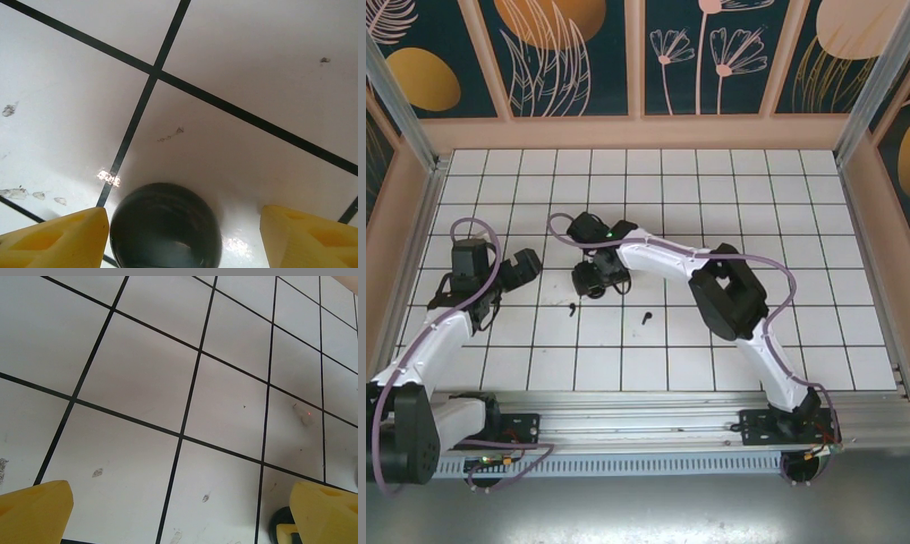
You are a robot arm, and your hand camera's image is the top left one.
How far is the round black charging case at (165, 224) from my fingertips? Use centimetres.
About 1.1 centimetres.

